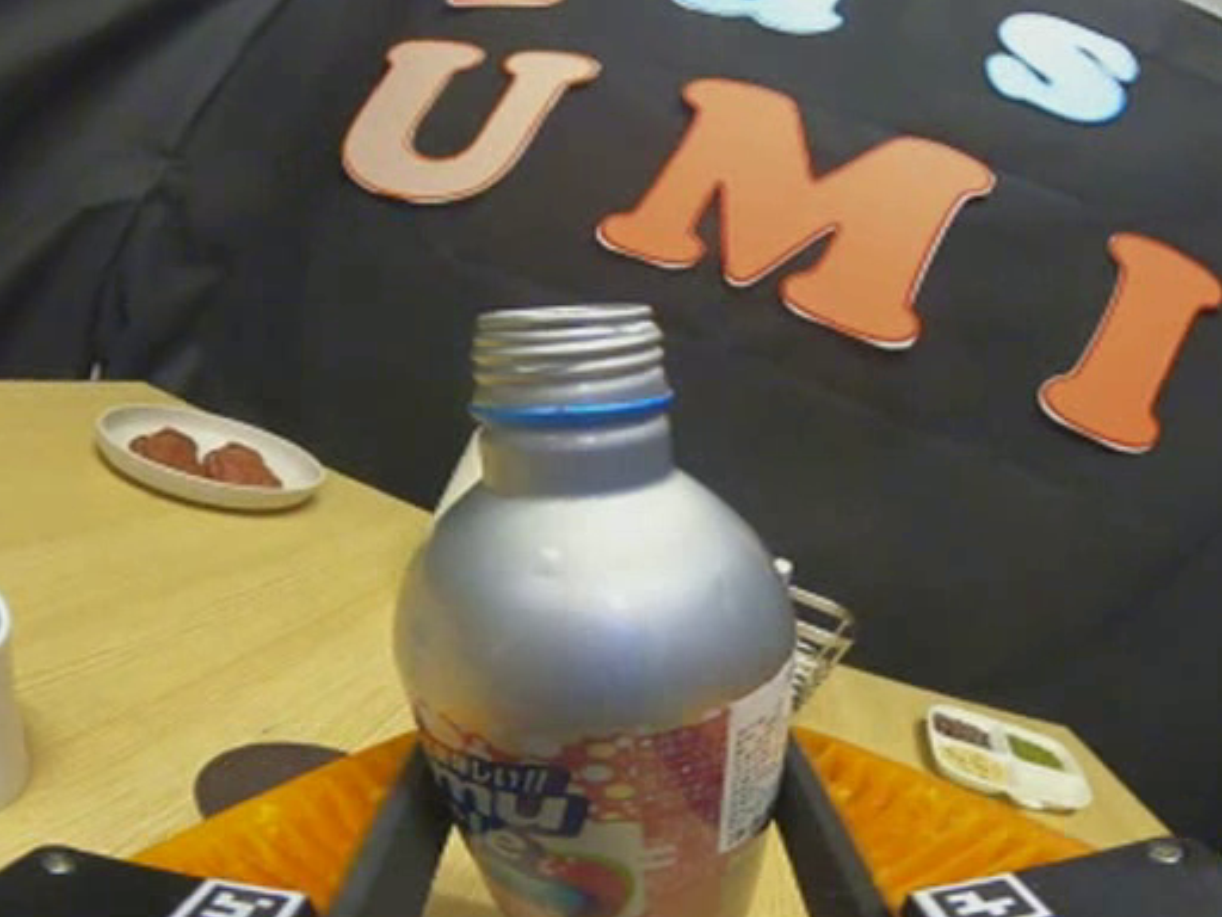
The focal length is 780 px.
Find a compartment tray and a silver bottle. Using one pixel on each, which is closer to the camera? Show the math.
Compartment tray: pixel (1006, 758), depth ≈ 58.2 cm
Silver bottle: pixel (595, 653), depth ≈ 10.1 cm
Comparison: 10.1 < 58.2
Closer: silver bottle
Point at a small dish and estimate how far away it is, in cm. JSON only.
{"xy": [208, 457], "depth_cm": 63.5}
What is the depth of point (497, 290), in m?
0.87
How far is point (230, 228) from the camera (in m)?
0.91
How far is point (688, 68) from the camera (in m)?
0.78
